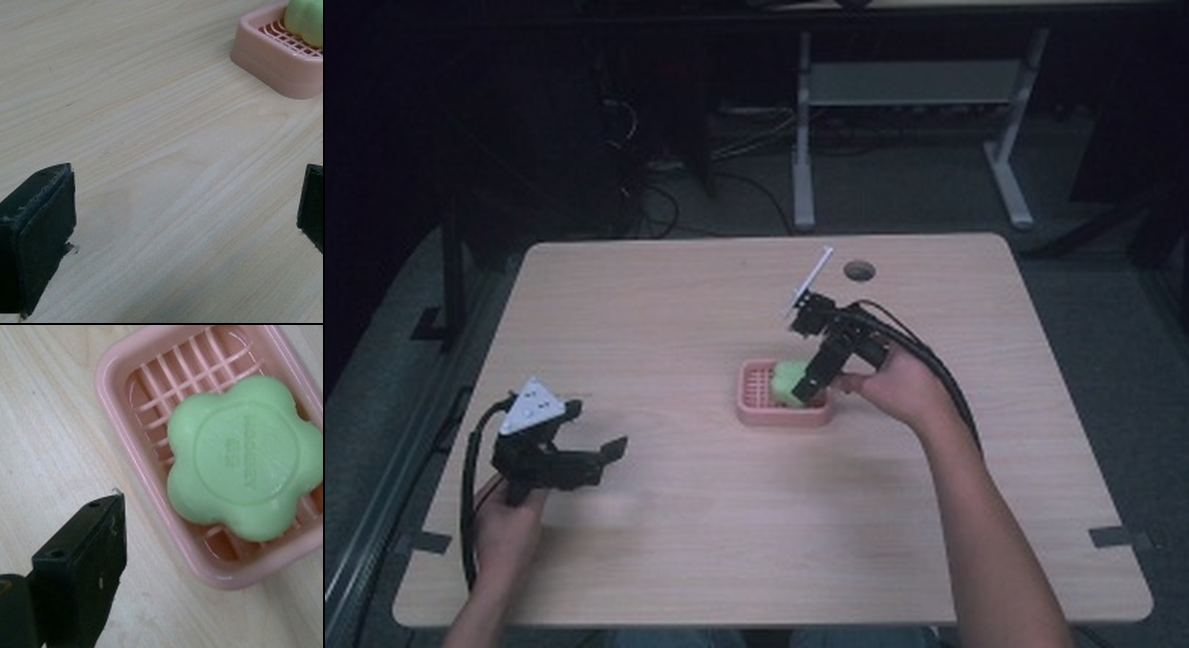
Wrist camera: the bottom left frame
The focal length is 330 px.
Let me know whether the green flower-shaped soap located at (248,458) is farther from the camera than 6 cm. yes
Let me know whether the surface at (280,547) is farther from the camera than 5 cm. yes
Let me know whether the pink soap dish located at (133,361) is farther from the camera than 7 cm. yes
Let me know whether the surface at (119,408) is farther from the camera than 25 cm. no
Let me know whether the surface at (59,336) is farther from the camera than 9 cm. yes
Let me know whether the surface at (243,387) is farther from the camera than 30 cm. no
